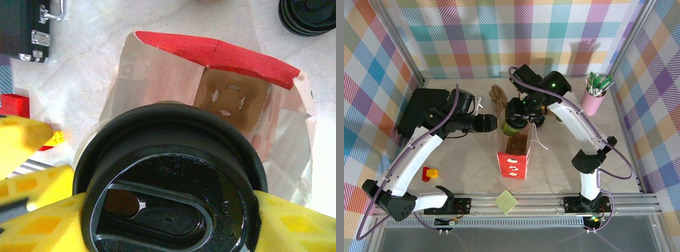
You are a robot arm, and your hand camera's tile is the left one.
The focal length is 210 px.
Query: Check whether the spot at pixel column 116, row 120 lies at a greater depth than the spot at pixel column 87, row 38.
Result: no
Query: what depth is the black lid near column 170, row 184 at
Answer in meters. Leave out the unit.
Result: 0.079
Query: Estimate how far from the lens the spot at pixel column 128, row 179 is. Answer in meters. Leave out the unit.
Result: 0.078
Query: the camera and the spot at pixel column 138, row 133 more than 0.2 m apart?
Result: no
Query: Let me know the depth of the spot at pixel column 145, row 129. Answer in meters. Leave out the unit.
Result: 0.084
